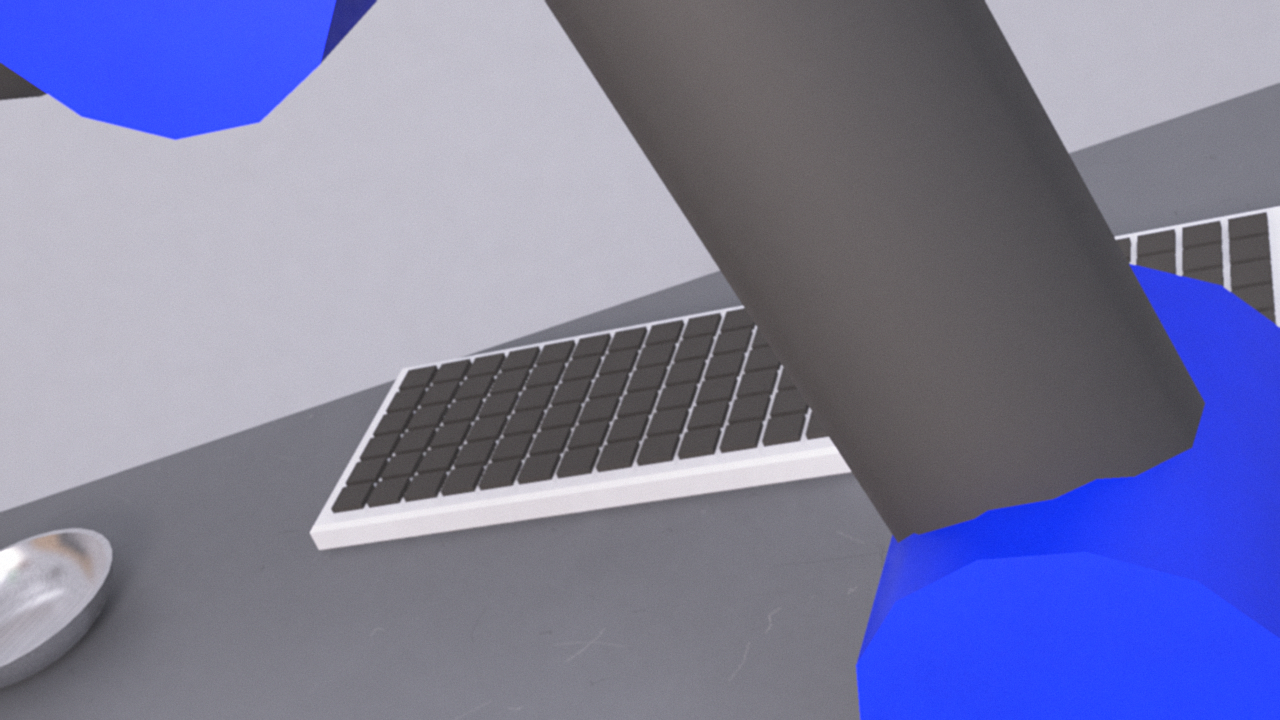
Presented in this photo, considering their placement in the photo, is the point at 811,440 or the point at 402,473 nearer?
the point at 811,440

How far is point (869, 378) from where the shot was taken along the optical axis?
1.105ft

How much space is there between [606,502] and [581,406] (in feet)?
0.224

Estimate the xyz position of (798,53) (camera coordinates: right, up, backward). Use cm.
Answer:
(2.5, 4.9, -30.6)

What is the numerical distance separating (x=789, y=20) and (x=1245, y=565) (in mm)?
126

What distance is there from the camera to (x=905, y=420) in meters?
0.339

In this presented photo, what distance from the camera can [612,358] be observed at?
2.931 ft

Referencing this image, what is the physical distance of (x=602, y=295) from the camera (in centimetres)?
269.7

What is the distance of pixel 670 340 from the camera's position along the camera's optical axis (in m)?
0.890

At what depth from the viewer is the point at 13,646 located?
891 millimetres

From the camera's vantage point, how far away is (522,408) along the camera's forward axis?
34.80 inches

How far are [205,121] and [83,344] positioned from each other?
2986 mm

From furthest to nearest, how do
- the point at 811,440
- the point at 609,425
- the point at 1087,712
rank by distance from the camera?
1. the point at 609,425
2. the point at 811,440
3. the point at 1087,712

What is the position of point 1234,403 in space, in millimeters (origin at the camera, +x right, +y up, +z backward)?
(114, -8, -368)

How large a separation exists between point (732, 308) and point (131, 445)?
2.086m

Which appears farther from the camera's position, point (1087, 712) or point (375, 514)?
point (375, 514)

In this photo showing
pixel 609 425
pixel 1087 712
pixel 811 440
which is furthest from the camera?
pixel 609 425

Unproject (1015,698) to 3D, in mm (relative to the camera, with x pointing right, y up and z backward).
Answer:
(69, -62, -352)

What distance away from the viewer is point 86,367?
3123 mm

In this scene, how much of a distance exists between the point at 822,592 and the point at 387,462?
0.255m

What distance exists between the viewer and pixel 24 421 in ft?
9.939

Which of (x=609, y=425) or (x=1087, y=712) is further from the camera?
(x=609, y=425)

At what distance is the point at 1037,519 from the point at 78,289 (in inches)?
129.07
